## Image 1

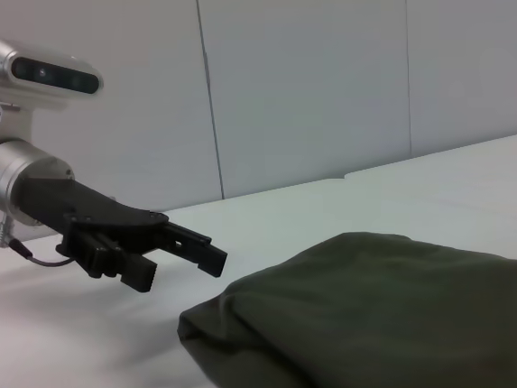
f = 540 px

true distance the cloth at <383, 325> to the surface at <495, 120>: 0.850 m.
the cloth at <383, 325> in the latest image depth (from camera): 0.395 m.
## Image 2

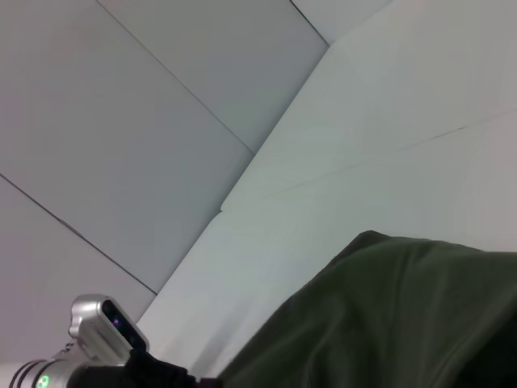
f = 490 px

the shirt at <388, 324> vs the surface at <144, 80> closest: The shirt at <388, 324>.
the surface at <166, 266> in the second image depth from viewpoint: 0.968 m.
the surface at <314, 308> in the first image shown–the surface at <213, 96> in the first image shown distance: 0.499 m.
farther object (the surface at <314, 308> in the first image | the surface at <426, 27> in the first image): The surface at <426, 27> in the first image.
